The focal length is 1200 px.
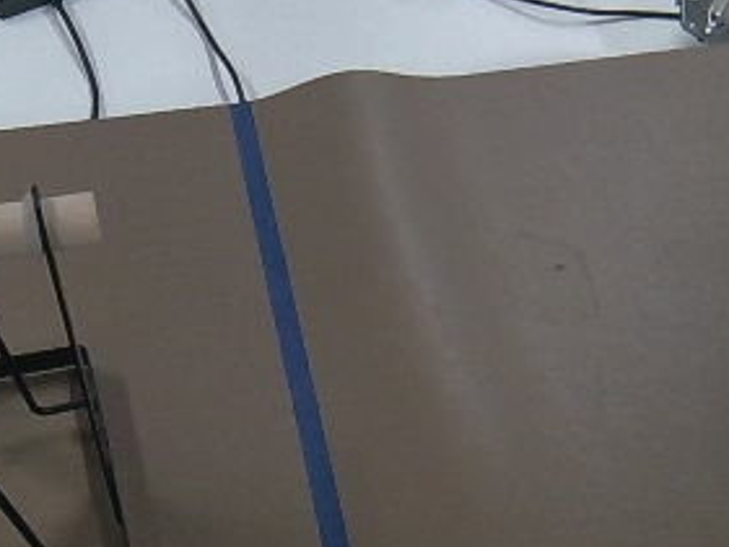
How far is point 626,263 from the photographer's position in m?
0.53

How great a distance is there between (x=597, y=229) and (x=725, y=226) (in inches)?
2.17

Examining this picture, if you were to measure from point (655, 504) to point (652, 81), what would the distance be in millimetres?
221

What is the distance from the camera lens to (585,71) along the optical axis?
60.0cm

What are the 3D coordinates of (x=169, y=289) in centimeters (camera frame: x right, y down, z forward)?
(-8.2, 0.6, 50.8)

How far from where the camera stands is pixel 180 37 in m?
0.75

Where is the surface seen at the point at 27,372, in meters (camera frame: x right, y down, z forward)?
(-0.136, 0.039, 0.473)

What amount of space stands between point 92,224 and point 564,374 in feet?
0.83

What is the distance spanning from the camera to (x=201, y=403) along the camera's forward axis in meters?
0.48

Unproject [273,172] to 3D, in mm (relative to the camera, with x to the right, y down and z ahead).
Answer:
(-41, -45, 549)

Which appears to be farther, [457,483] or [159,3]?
[159,3]

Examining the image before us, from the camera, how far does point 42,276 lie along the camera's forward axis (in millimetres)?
507

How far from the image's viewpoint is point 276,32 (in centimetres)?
75.5

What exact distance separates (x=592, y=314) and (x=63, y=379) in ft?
0.72

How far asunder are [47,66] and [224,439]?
34.7 centimetres

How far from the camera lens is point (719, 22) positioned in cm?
72.2

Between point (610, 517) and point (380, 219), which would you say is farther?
point (380, 219)

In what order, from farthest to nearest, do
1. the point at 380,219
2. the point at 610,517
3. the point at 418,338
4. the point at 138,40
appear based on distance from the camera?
the point at 138,40 > the point at 380,219 > the point at 418,338 > the point at 610,517

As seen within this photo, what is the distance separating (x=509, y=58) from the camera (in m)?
0.76

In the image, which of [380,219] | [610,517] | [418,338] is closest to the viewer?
[610,517]

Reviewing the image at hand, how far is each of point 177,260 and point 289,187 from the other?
0.06 meters

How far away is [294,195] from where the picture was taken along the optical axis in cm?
54.2
